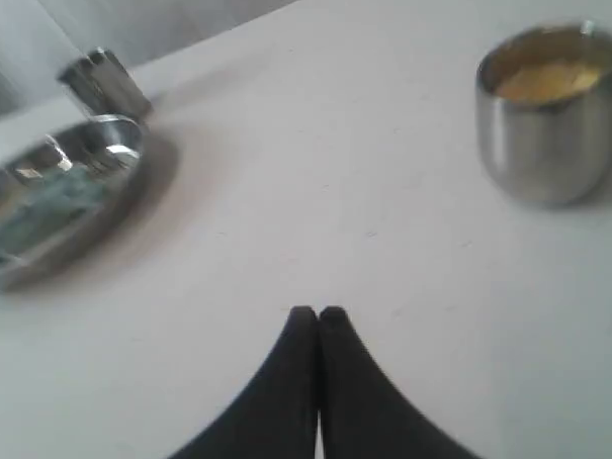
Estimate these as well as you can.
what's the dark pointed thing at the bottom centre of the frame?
The gripper's fingers
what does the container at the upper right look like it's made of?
Shiny metal, likely steel
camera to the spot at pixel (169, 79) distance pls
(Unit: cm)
It's roughly 68.7 cm from the lens.
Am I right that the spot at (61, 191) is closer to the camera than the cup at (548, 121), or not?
No.
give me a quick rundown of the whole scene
A blurry view across a pale tabletop, with dark gripper fingers at the bottom. A round metal container with something orange inside is at the upper right. On the left is a shallow metal dish holding something greenish, with a small metal cup just behind it.
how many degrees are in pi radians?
Pi radians equals 180 degrees.
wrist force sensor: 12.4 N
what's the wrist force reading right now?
The wrist force sensor reads 12.4 N.
